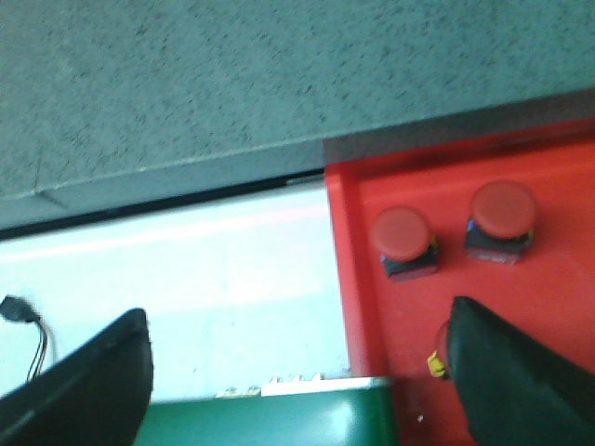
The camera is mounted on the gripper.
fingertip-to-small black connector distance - 416 millimeters
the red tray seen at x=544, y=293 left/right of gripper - right
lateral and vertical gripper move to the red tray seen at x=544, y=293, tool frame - right by 170 millimeters; down by 96 millimeters
